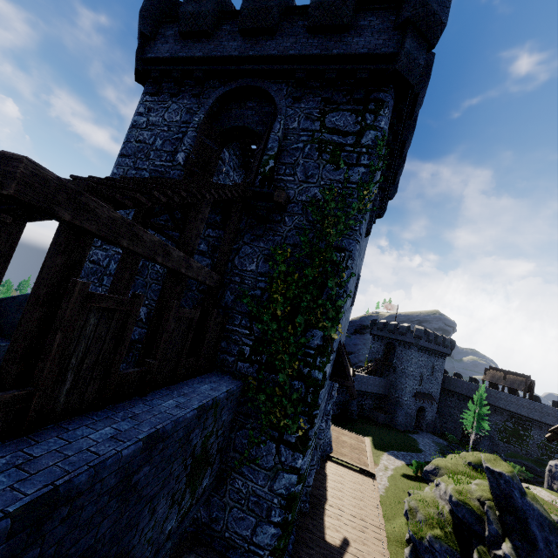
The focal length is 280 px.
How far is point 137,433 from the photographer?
3.60 metres

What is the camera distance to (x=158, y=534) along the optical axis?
4.60 meters

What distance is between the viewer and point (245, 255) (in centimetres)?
866

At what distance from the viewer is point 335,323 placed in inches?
297

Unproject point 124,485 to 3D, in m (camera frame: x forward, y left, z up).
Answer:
(3.31, 1.84, -2.45)

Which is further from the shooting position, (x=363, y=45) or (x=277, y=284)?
(x=363, y=45)

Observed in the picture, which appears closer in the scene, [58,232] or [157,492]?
[58,232]

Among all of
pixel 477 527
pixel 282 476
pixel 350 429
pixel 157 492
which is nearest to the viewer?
pixel 157 492

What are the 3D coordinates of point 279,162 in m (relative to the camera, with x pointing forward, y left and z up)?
(9.07, -0.01, 3.78)

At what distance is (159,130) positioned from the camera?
10688 millimetres

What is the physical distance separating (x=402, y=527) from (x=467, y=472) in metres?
6.36

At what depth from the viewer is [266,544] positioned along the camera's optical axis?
6.86 meters

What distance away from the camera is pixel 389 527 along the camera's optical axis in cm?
1861

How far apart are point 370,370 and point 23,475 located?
51.8 metres

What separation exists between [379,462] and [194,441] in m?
33.0

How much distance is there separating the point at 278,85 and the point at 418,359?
50.9 meters

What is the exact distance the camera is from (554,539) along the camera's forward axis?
12.4m

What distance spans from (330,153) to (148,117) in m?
7.53

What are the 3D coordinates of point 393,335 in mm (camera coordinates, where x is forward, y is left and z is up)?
(52375, -21523, -10557)

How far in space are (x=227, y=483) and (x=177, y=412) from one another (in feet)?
14.1

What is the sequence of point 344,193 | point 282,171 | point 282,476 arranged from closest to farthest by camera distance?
point 282,476, point 344,193, point 282,171

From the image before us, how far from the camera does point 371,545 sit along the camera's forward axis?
8.77 metres

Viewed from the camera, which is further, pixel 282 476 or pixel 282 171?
pixel 282 171
